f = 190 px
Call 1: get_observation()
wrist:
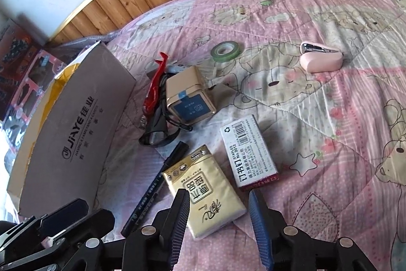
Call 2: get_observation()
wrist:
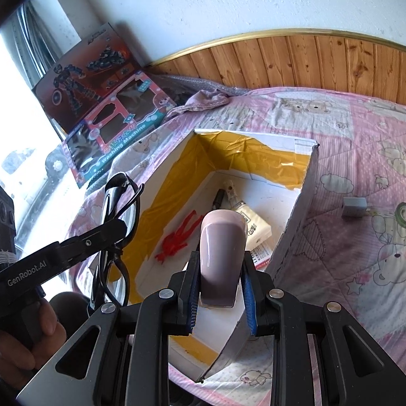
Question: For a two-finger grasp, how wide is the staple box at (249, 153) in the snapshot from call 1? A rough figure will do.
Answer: around 4cm

